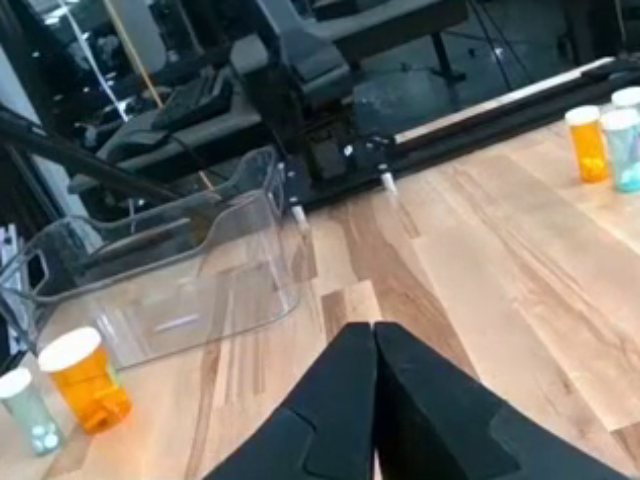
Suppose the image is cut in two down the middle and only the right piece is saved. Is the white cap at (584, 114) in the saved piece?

yes

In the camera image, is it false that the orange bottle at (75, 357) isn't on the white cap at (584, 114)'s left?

yes

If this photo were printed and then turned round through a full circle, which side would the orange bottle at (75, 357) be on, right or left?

left

